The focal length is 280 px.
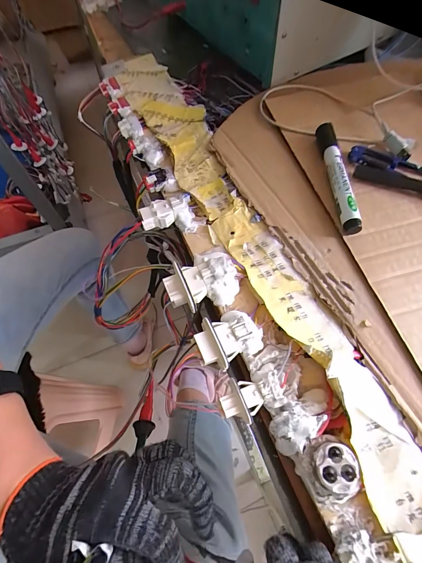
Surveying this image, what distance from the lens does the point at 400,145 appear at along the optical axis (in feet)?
0.996

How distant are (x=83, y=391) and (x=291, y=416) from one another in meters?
0.699

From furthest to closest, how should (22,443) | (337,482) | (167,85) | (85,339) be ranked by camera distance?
(85,339) → (167,85) → (22,443) → (337,482)

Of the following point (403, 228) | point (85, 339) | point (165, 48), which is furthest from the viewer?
point (85, 339)

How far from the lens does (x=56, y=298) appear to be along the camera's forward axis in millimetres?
578

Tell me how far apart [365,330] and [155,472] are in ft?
0.642

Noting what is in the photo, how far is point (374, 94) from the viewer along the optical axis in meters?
0.372

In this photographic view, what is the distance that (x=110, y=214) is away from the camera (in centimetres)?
134.1

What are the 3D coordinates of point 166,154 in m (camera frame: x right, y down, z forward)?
(-0.051, -0.142, 0.319)

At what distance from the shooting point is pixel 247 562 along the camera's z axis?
186 mm

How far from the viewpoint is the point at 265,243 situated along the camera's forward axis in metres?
0.265

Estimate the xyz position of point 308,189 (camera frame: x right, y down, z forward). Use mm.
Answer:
(120, -113, 349)

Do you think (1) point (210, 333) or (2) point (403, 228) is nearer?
(1) point (210, 333)

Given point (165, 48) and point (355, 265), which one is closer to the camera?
point (355, 265)

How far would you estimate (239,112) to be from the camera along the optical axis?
36.5 centimetres

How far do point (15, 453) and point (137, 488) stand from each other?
10.7cm

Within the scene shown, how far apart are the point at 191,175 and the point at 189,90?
14.3 centimetres

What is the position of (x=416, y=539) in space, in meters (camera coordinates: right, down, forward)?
(0.121, 0.151, 0.166)

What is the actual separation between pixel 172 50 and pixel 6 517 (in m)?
0.595

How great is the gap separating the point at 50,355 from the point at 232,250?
963 mm

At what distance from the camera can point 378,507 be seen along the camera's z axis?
0.577 feet

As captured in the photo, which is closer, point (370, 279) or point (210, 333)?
point (210, 333)

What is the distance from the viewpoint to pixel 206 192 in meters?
0.293
